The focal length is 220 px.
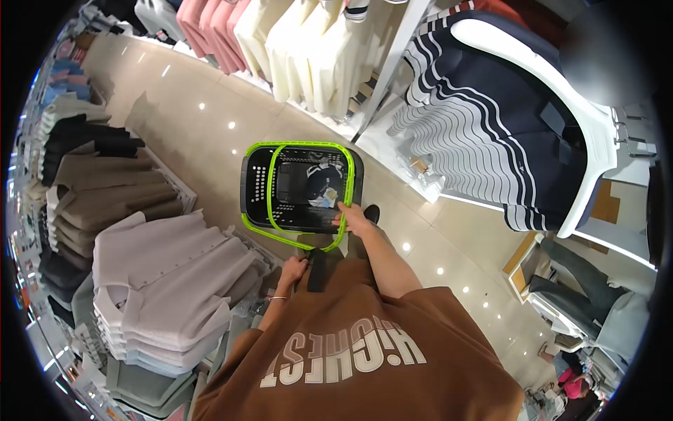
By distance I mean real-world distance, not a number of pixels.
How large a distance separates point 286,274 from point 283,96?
0.507m

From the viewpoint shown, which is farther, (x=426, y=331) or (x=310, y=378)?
(x=426, y=331)

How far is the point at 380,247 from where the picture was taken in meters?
0.476

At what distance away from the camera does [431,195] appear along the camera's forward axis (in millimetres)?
1176

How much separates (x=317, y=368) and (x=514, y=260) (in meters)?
1.966

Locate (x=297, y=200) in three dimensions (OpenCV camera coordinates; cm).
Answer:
(-21.5, -9.2, 127.7)

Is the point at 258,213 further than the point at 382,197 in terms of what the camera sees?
No

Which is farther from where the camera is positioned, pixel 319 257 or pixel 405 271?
pixel 319 257

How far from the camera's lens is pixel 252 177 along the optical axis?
934mm

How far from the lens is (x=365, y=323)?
0.247 meters

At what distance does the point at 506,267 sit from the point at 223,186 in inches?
91.92

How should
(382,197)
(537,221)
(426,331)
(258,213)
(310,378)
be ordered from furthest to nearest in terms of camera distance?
(382,197) → (258,213) → (537,221) → (426,331) → (310,378)

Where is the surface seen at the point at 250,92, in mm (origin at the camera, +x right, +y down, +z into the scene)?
(-576, -859, 1247)

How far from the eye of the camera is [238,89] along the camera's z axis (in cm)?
124.5

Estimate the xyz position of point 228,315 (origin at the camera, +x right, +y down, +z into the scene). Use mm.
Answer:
(-309, 294, 529)

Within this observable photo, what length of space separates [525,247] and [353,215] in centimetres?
179.5

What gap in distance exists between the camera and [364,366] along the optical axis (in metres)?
0.182

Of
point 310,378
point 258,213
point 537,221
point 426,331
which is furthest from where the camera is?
point 258,213

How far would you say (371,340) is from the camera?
0.214 m

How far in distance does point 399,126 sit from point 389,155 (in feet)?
1.588

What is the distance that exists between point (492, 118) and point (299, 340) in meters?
0.531

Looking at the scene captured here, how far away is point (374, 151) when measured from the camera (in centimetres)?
117.0

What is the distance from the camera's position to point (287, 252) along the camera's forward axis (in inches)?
57.84
